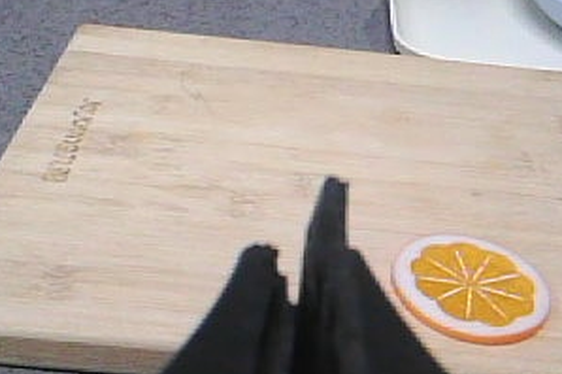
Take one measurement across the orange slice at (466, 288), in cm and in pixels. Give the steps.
Real size ≈ 5.8 cm
Endpoints: (394, 270), (550, 309)
Size in pixels = sqrt((550 - 394)^2 + (309 - 270)^2) = 161 px
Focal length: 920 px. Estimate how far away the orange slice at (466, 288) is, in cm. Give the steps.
Depth = focal length * real size / size in pixels = 920 * 5.8 / 161 = 33.1 cm
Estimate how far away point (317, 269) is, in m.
0.116
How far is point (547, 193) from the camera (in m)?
0.412
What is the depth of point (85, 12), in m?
0.572
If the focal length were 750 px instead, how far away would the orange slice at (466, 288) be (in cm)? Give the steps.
Depth = focal length * real size / size in pixels = 750 * 5.8 / 161 = 27.0 cm
